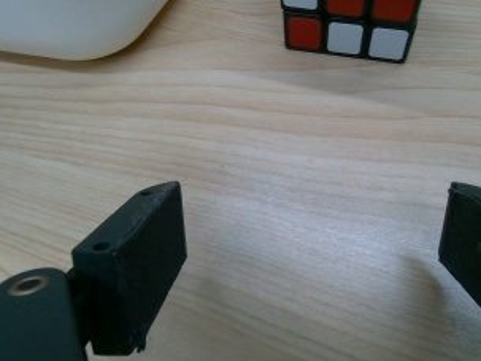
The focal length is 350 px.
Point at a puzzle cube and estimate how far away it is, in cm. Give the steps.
Location: (353, 27)
Opposite edges: (284, 31), (413, 31)
Apparent size = 413 - 284 = 129 px
True size ≈ 5.5 cm
Distance from the camera = focal length × true size / apparent size = 350 × 5.5 / 129 = 14.9 cm
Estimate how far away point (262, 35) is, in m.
0.171
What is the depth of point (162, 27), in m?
0.178
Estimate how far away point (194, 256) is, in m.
0.115
